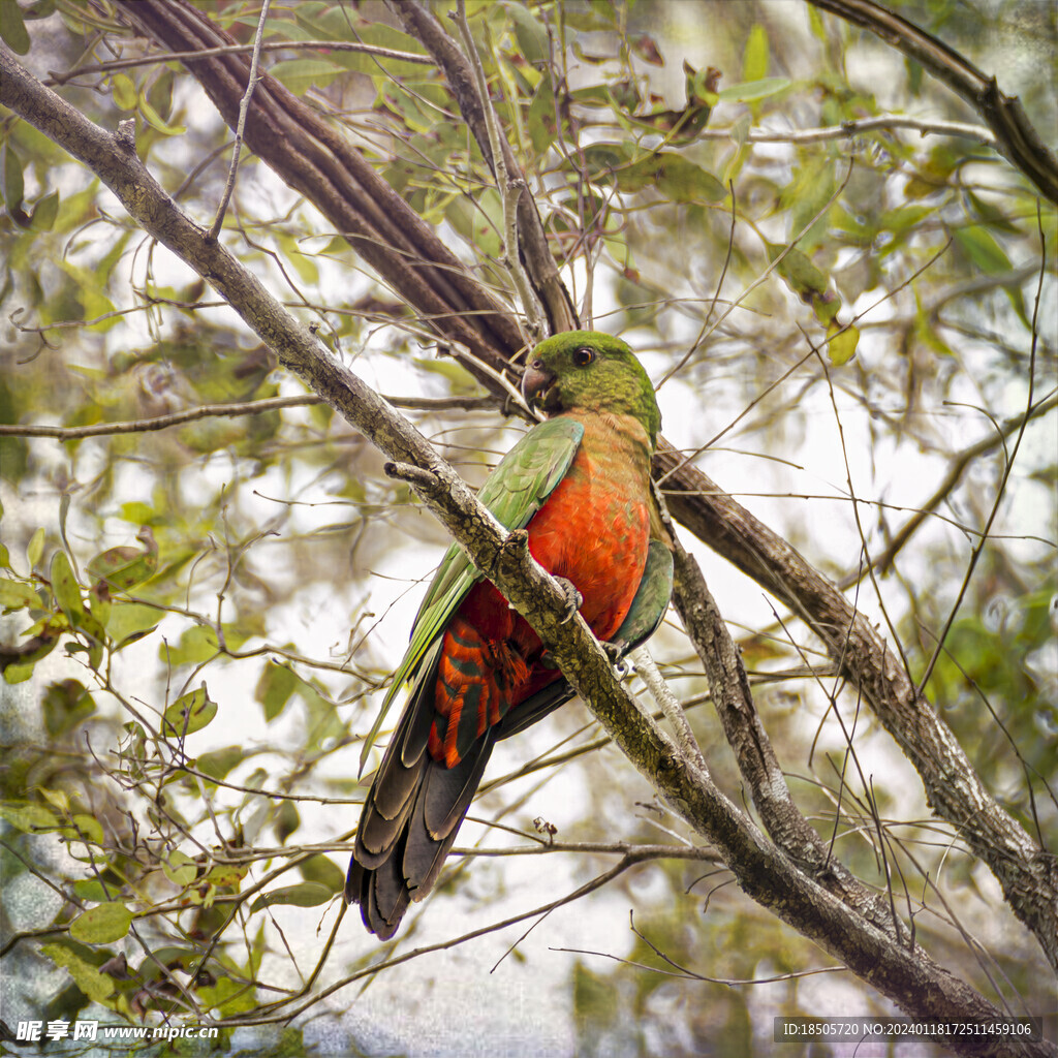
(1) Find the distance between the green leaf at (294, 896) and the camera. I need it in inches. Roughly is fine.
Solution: I'd say 32 inches.
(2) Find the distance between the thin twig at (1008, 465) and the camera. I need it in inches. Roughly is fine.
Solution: I'd say 28 inches.
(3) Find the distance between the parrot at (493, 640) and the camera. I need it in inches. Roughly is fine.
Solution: I'd say 28 inches.
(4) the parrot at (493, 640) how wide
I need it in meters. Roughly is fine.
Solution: Roughly 0.12 meters.
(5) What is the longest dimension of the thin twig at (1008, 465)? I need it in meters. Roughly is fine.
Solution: Roughly 0.31 meters.
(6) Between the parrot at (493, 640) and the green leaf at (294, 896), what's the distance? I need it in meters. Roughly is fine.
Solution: Close to 0.25 meters.
